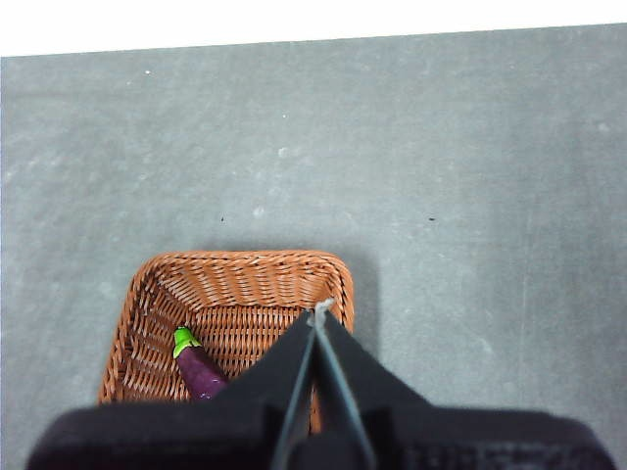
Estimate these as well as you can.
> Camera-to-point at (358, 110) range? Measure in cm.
53 cm
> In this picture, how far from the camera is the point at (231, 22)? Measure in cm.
59 cm
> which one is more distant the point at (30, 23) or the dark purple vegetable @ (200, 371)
the point at (30, 23)
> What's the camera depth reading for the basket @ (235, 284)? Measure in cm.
40 cm
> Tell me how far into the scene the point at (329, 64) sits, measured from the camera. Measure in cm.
58 cm
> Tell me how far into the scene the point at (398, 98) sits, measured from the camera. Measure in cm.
54 cm
